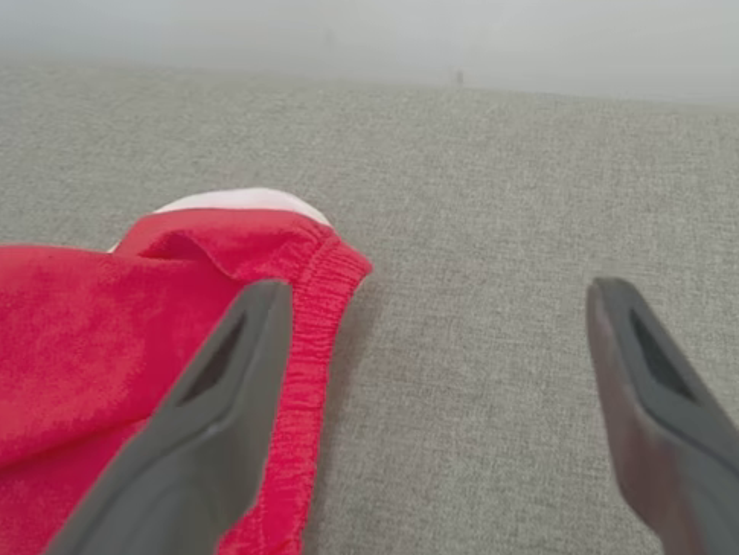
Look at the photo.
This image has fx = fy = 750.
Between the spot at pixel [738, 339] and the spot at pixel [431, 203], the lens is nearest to the spot at pixel [738, 339].
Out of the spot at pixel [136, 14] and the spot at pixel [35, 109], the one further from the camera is the spot at pixel [136, 14].
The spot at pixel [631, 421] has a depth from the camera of 8 centimeters.
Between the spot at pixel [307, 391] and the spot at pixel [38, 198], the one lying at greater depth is the spot at pixel [38, 198].
